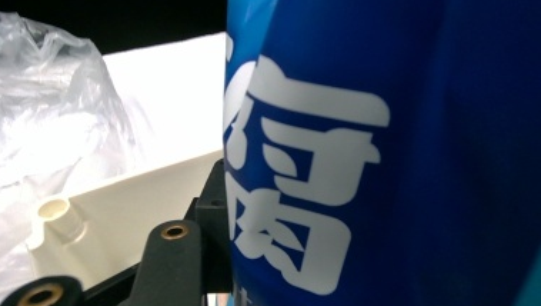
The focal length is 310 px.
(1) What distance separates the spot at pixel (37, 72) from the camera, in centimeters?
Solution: ~36.8 centimeters.
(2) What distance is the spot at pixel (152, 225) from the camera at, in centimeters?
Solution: ~23.9 centimeters.
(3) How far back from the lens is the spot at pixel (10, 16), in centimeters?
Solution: ~36.3 centimeters.
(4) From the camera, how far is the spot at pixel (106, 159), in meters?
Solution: ~0.234 meters.
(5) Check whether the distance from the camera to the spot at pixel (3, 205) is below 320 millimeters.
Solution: Yes.
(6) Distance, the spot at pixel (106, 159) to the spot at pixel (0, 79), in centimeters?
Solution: ~24.5 centimeters.
